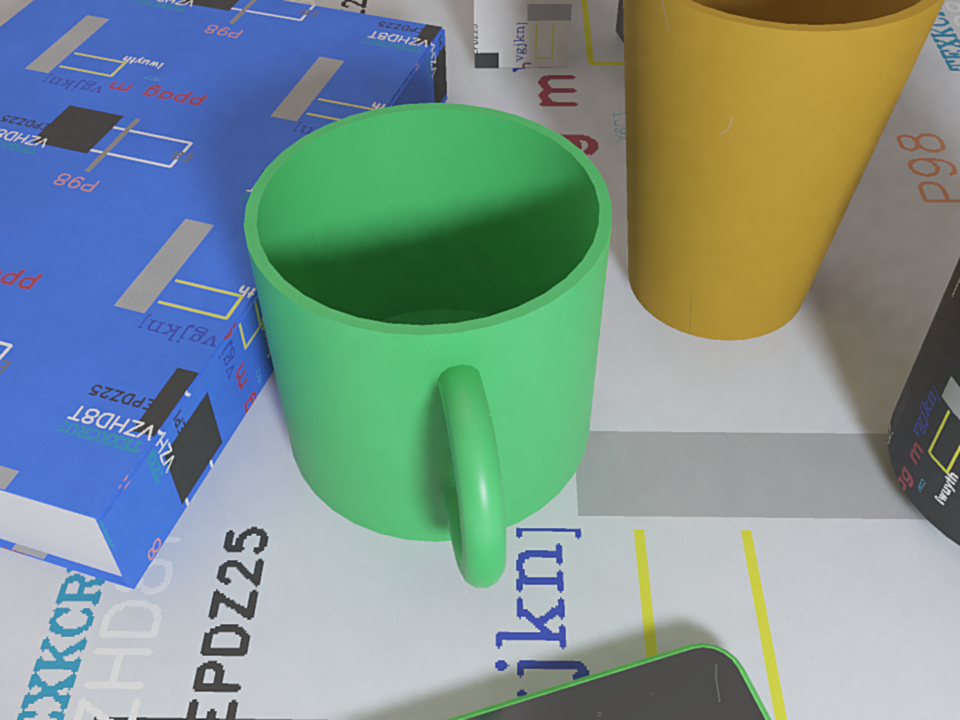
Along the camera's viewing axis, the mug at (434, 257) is 32.4 centimeters out.
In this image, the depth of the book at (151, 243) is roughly 32.0 centimeters.
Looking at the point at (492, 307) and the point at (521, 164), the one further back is the point at (492, 307).
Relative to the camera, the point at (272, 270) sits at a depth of 24.1 centimeters.
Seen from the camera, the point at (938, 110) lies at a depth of 42.3 centimeters.
